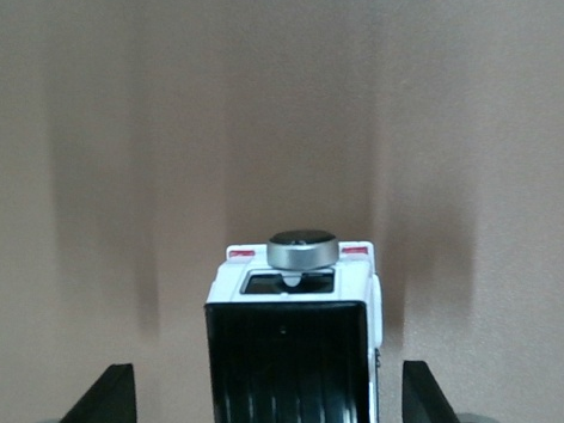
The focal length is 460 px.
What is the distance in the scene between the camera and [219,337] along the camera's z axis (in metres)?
0.126

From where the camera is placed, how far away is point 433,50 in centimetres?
15.1

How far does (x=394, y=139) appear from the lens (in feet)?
0.516

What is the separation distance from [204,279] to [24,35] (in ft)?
0.367

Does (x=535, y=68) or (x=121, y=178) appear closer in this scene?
(x=535, y=68)

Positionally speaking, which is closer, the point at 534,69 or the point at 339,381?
the point at 339,381

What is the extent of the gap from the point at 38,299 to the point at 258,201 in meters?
0.098

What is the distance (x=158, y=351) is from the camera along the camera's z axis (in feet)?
0.602

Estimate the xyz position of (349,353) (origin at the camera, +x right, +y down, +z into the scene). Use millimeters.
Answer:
(18, 37, 121)

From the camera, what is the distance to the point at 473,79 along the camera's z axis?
0.492 feet

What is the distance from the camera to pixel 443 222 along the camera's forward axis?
0.159 meters

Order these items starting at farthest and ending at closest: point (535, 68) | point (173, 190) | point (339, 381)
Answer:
point (173, 190), point (535, 68), point (339, 381)

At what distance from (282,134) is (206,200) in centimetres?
3.7

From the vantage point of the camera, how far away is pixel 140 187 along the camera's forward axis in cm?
17.4

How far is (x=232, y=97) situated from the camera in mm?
163

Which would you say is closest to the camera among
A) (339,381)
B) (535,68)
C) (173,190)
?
(339,381)

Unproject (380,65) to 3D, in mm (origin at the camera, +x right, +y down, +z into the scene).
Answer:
(33, -50, 154)

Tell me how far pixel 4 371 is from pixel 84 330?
4.1cm

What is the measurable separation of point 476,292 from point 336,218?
0.056 metres

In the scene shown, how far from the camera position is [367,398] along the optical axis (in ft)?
0.405

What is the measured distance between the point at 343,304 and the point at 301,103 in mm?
74

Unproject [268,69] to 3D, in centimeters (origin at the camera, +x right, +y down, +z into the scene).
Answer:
(-0.5, -4.9, 16.0)

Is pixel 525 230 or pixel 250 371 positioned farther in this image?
pixel 525 230
